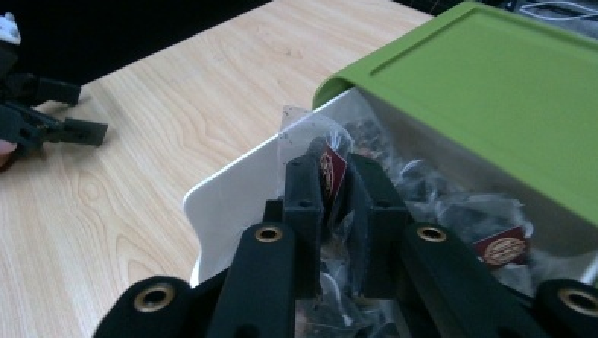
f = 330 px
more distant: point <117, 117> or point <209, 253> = point <117, 117>
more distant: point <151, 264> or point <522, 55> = point <151, 264>
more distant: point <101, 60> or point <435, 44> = point <101, 60>
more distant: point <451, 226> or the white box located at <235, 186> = white box located at <235, 186>
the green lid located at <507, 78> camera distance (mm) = 173
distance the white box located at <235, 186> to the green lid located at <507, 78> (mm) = 153
